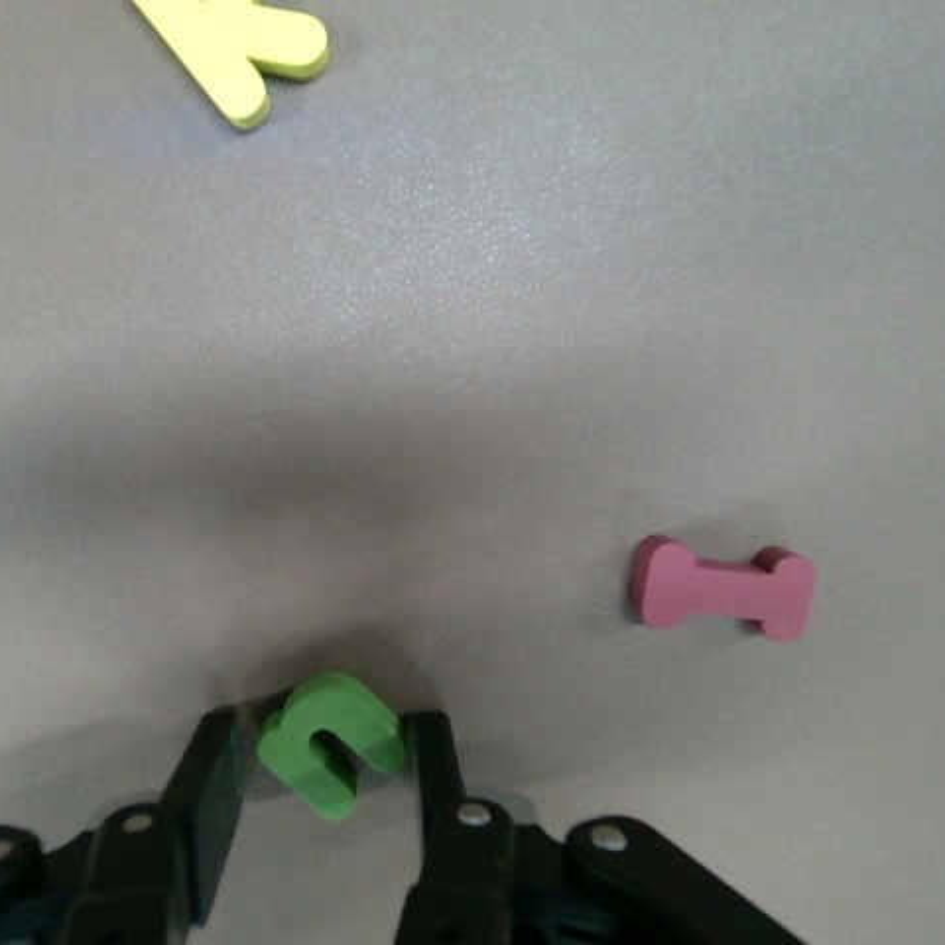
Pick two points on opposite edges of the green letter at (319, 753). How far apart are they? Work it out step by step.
Actual size ~ 2.5 cm
Endpoints: (287, 787), (376, 697)
Apparent size = sqrt((376 - 287)**2 + (787 - 697)**2) = 127 px
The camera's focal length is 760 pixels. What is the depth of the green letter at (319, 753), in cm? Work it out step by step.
Depth = focal length * actual size / apparent size = 760 * 2.5 / 127 = 15.0 cm
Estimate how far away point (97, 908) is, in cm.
8.9
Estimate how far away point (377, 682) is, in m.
0.15
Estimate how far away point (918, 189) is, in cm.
13.7
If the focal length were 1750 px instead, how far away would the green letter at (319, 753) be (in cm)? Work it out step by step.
Depth = focal length * actual size / apparent size = 1750 * 2.5 / 127 = 34.4 cm
